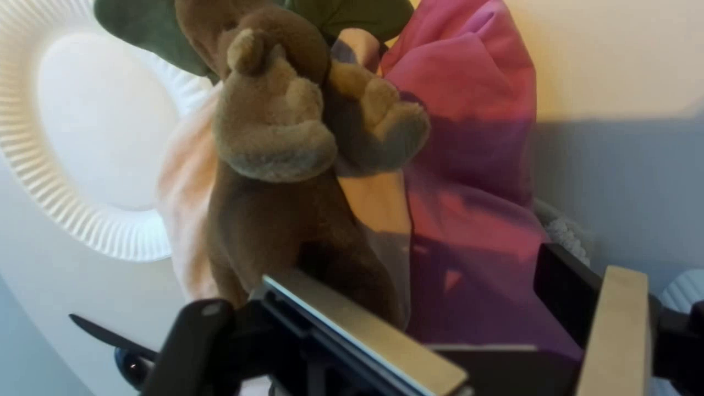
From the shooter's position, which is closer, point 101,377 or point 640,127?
point 640,127

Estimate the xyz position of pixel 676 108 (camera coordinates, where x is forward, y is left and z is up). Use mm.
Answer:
(197, -157, 45)

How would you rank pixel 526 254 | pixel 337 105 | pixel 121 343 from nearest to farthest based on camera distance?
pixel 337 105
pixel 526 254
pixel 121 343

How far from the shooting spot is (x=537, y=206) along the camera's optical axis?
0.768 feet

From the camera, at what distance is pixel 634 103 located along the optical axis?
0.662 ft

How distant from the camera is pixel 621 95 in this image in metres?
0.202

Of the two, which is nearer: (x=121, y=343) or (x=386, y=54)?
(x=386, y=54)

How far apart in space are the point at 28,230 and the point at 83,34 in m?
0.239

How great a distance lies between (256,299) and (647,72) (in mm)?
208

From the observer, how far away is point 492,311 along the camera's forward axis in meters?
0.195

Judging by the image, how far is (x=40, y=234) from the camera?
0.410 meters

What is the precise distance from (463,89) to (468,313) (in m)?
0.108

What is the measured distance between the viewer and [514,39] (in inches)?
7.53

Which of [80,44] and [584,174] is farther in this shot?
[80,44]

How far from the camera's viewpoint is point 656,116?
0.661 feet

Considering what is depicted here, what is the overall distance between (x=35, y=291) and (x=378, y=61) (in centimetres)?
47.5

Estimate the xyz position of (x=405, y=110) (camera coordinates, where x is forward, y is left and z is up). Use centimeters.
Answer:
(13.5, -1.7, 3.0)

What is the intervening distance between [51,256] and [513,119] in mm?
461

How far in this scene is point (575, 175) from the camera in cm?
22.6

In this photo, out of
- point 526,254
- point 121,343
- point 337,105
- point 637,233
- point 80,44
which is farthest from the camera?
point 121,343

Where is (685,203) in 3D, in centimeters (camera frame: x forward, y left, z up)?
(21.4, -17.5, -0.2)

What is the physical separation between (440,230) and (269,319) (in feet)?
0.350

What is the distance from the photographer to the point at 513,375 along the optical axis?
0.086m
